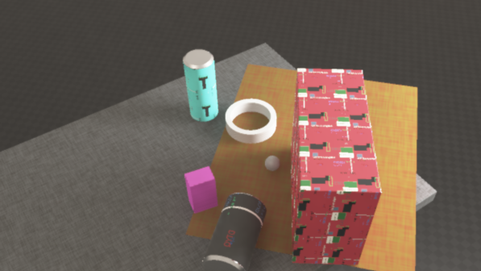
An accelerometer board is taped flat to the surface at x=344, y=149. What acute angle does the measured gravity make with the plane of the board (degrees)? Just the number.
90
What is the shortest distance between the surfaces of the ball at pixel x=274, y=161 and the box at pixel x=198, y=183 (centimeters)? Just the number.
10.5
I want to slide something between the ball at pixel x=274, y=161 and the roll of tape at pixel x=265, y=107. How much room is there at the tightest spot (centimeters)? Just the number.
5.3
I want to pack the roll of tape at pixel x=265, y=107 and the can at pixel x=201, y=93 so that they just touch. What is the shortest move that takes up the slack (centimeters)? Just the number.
2.3
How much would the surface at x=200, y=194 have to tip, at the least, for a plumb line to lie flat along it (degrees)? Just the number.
0
